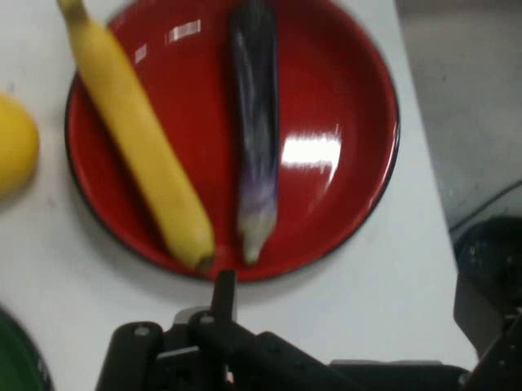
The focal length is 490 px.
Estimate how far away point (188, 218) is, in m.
0.323
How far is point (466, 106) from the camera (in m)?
1.054
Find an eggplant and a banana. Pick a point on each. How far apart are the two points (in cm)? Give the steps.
Eggplant: pixel (257, 122), depth ≈ 36.4 cm
Banana: pixel (139, 138), depth ≈ 34.0 cm
Offset across the image ≈ 8.2 cm
Depth offset = 36.4 - 34.0 = 2.4 cm
Straight-line distance = √(offset across the image² + depth offset²) = √(8.2² + 2.4²) = 8.5 cm
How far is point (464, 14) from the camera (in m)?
1.112
